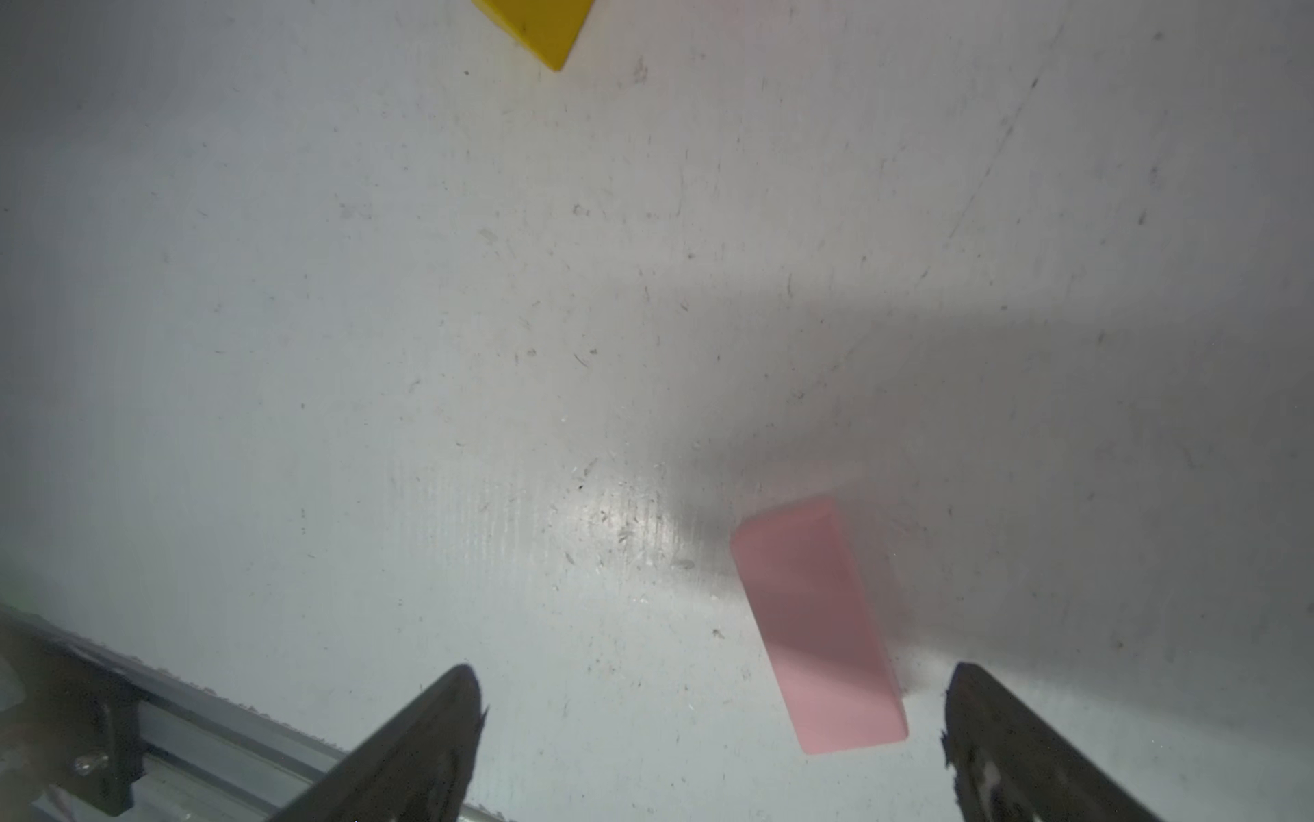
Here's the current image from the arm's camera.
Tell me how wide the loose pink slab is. 2.9 cm
